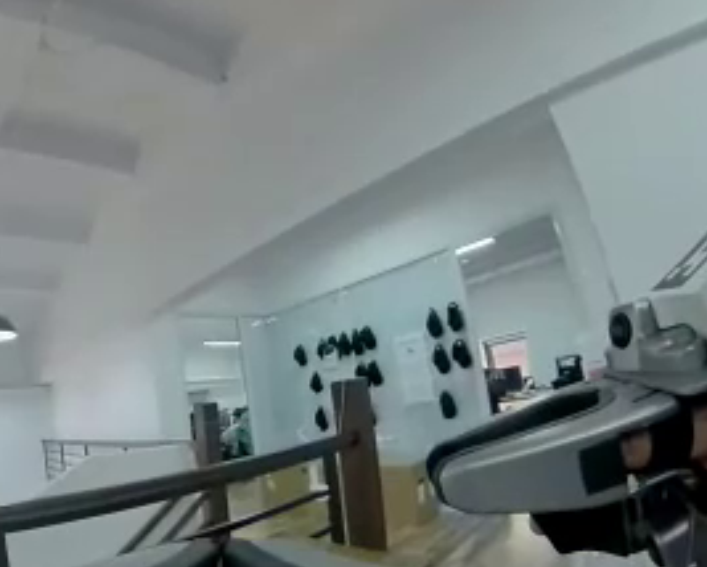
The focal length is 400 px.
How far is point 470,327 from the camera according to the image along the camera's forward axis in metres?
3.646

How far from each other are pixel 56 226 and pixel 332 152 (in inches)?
145.02

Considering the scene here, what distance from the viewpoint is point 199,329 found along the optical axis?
4.899 meters

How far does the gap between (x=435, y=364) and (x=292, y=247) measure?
1874 millimetres

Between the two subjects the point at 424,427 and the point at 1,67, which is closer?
the point at 1,67

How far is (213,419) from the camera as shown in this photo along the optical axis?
2721 millimetres

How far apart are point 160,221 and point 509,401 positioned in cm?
575.7

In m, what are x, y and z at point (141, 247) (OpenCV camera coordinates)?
(-1.904, -0.383, 3.337)

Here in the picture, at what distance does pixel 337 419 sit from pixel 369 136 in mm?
1401

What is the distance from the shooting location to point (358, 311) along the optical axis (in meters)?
4.263

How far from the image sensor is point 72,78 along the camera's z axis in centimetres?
235.8

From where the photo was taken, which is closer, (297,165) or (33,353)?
(297,165)

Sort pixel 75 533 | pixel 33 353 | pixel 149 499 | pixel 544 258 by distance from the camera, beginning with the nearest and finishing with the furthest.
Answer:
pixel 149 499 → pixel 75 533 → pixel 33 353 → pixel 544 258

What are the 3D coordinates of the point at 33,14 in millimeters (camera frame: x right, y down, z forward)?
(-1645, -1663, 1624)

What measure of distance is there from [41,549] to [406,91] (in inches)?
120.97

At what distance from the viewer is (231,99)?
2.675m

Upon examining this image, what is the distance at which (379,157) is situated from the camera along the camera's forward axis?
77.39 inches

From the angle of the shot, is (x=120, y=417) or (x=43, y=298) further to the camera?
(x=43, y=298)

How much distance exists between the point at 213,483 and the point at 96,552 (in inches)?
58.91

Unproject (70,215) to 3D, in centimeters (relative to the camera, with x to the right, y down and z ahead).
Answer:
(-322.6, -92.4, 391.6)

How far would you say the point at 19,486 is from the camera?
406.3 centimetres

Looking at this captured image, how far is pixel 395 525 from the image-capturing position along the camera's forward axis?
3.216m

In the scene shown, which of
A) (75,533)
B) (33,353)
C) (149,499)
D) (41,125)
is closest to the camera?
(149,499)
